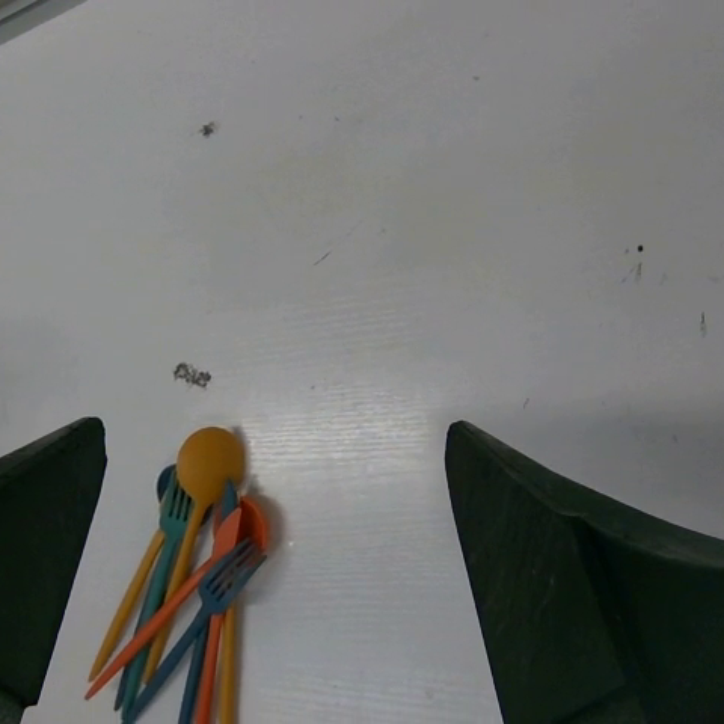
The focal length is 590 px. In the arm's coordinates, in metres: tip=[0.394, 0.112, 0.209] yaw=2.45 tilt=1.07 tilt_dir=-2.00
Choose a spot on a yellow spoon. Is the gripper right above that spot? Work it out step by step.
Yellow spoon: pixel (210, 463)
Going straight down, the gripper lands at: (441, 438)
Error right in the image: about -0.131 m
Error up in the image: about -0.015 m
Image right, in the arm's axes = (cos(yaw), sin(yaw)) = (cos(2.45), sin(2.45)) = (-0.770, 0.638)
Image up, in the arm's axes = (-sin(yaw), cos(yaw)) = (-0.638, -0.770)
Move = error right * image right + error up * image up = -0.131 * (-0.770, 0.638) + (-0.015) * (-0.638, -0.770) = (0.110, -0.072) m
New position = tip + move = (0.394, 0.112) + (0.110, -0.072) = (0.504, 0.040) m
Distance to move = sqrt(0.110^2 + (-0.072)^2) = 0.131 m
Lined up (within 0.02 m)? 0.131 >= 0.02, so no
